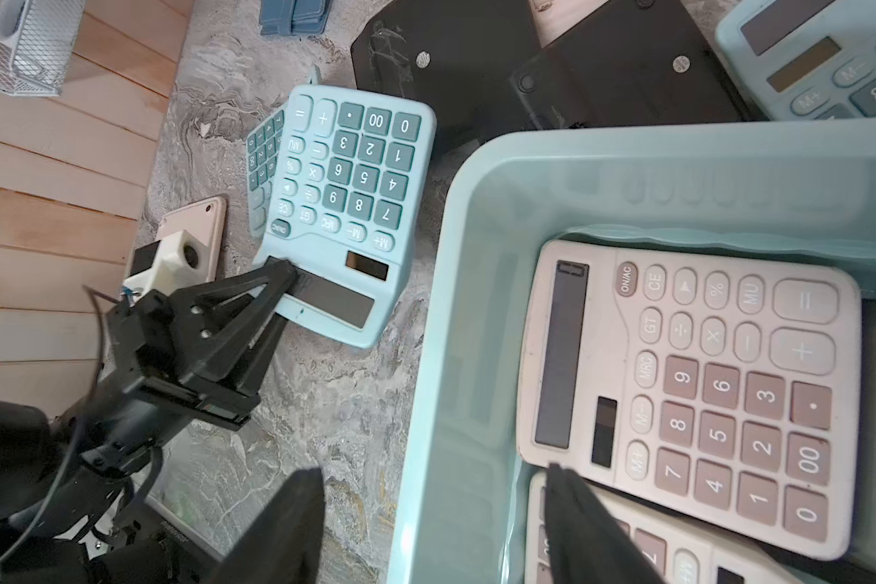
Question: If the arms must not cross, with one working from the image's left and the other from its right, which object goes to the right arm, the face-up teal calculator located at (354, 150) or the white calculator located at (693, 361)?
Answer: The white calculator

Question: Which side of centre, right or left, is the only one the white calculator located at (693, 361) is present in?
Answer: Right

